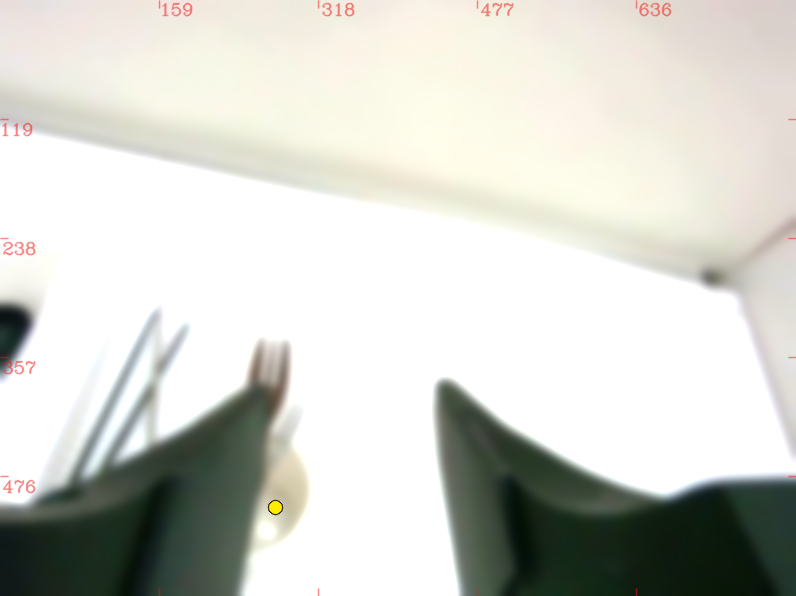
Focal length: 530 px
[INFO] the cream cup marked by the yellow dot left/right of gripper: left
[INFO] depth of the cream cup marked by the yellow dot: 14.7 in
